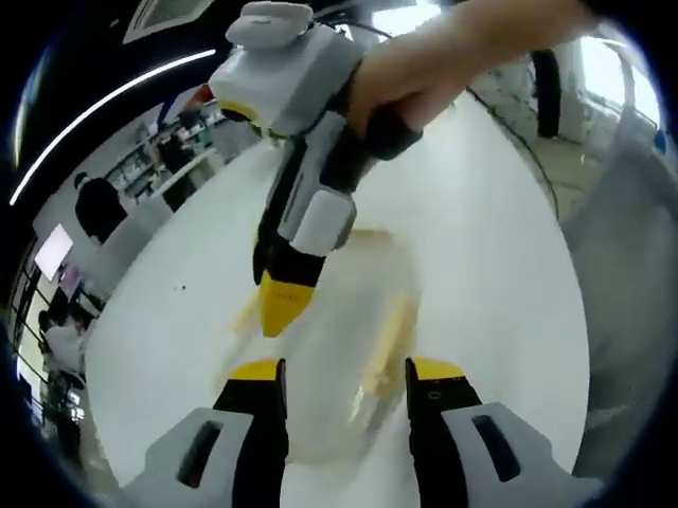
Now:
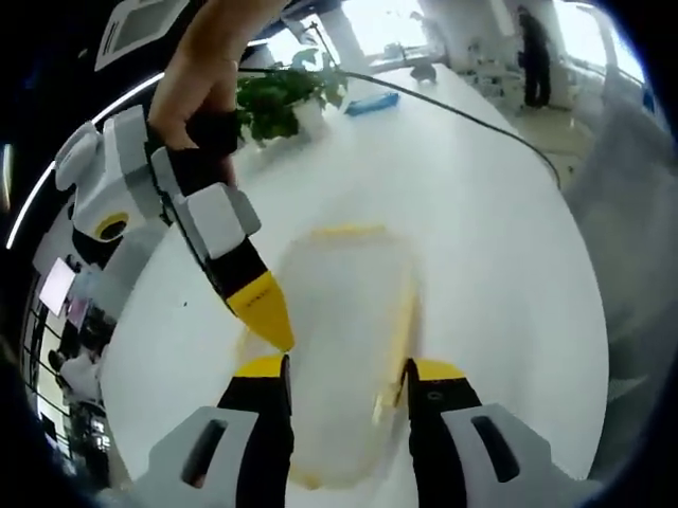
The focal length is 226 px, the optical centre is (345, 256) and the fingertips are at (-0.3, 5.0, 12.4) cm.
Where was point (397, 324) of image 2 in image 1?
[389, 322]
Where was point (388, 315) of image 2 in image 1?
[380, 314]
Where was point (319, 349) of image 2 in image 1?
[312, 340]
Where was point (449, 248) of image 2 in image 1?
[449, 258]
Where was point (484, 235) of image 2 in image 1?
[483, 250]
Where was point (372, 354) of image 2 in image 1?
[362, 347]
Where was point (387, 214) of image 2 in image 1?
[392, 220]
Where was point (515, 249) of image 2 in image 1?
[510, 266]
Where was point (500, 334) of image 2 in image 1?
[489, 342]
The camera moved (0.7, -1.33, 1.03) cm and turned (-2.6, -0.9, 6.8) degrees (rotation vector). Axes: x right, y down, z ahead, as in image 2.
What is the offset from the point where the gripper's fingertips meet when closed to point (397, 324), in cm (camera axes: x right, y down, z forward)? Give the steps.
Match in image 1: (389, 322)
Lens distortion: small
Without the rotation = (389, 322) rotated by (2.6, 0.9, -6.8) degrees = (399, 305)
Parallax in y = 305 - 324 = -19 px
Pixels from centre = 305 - 256 = 49 px
Depth = (focal length * move down - pixels from centre * move ahead) / parallax = (226 * (-1.33) - 49 * 1.03) / (-19) = (-300.58 - 50.47) / (-19) = -351.05 / (-19) = 18.5 cm
Right of the camera: about 4.5 cm
Down from the camera: about 5.9 cm
Offset = (right, down, depth) - fingertips = (4.5, 5.9, 18.5) - (-0.3, 5.0, 12.4) = (4.8, 0.9, 6.1) cm
Is that point where the fingertips would close? no
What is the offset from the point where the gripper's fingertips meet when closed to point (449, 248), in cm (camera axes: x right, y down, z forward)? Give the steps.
Match in image 1: (449, 258)
Lens distortion: small
Without the rotation = (449, 258) rotated by (2.6, 0.9, -6.8) degrees = (452, 235)
Parallax in y = 235 - 248 = -13 px
Pixels from centre = 235 - 256 = -21 px
Depth = (focal length * move down - pixels from centre * move ahead) / parallax = (226 * (-1.33) - (-21) * 1.03) / (-13) = (-300.58 - (-21.63)) / (-13) = -278.95 / (-13) = 21.5 cm
Right of the camera: about 10.7 cm
Down from the camera: about -0.8 cm
Offset = (right, down, depth) - fingertips = (10.7, -0.8, 21.5) - (-0.3, 5.0, 12.4) = (11.0, -5.8, 9.1) cm
Is that point where the fingertips would close? no
